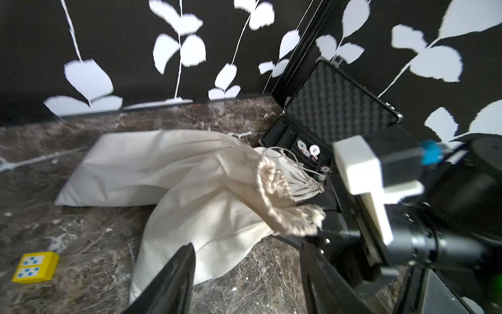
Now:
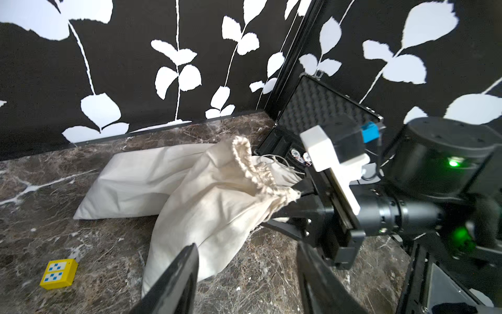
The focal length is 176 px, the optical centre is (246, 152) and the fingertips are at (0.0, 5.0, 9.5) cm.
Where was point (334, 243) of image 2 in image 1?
[354, 272]
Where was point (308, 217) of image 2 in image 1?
[327, 237]
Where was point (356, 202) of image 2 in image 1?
[390, 231]
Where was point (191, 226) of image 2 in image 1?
[192, 232]
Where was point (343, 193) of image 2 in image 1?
[376, 220]
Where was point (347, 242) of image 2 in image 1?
[373, 277]
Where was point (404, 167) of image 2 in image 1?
[454, 197]
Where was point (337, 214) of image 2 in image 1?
[362, 238]
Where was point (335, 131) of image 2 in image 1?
[386, 149]
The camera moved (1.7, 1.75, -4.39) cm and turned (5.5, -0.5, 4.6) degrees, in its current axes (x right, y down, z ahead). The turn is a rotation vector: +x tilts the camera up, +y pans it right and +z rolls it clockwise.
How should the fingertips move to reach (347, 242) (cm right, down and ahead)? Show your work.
Same point in image 1: (373, 277)
Lens distortion: small
Without the rotation = (373, 277) rotated by (-5.5, 0.5, -4.6) degrees = (396, 293)
Disparity in y = 293 − 242 = 51 px
Pixels from centre = 293 − 152 = 141 px
Depth = (focal length × move down − pixels from centre × move ahead) / disparity = (176 × 1.75 − 141 × (-4.39)) / 51 = (308 − (-618.99)) / 51 = 926.99 / 51 = 18.2 cm
Right of the camera ≈ 10.4 cm
Down from the camera ≈ 8.7 cm
Offset = (right, down, depth) − fingertips = (10.4, 8.7, 18.2) − (0.0, 5.0, 9.5) = (10.4, 3.7, 8.7) cm
Between the fingers? no
